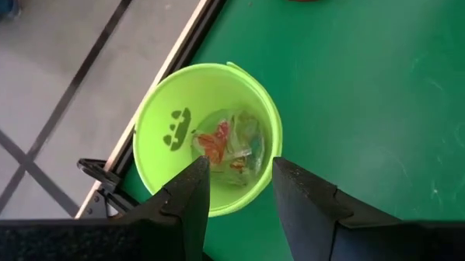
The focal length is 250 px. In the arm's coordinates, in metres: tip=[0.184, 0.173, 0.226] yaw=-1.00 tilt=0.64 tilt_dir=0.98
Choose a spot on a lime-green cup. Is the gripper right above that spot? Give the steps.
Lime-green cup: pixel (205, 88)
Spot straight below the gripper: (279, 178)
Offset right in the image ≈ -0.074 m
Offset up in the image ≈ 0.102 m
Image right, in the arm's axes = (cos(yaw), sin(yaw)) = (cos(-1.00), sin(-1.00)) = (0.540, -0.841)
Image up, in the arm's axes = (-sin(yaw), cos(yaw)) = (0.841, 0.540)
Move = offset right × image right + offset up × image up = -0.074 × (0.540, -0.841) + 0.102 × (0.841, 0.540) = (0.046, 0.117) m
New position = tip + move = (0.184, 0.173) + (0.046, 0.117) = (0.230, 0.290) m
Length of the move = √(0.046² + 0.117²) = 0.126 m
Lined up (within 0.02 m)? 0.126 ≥ 0.02, so no
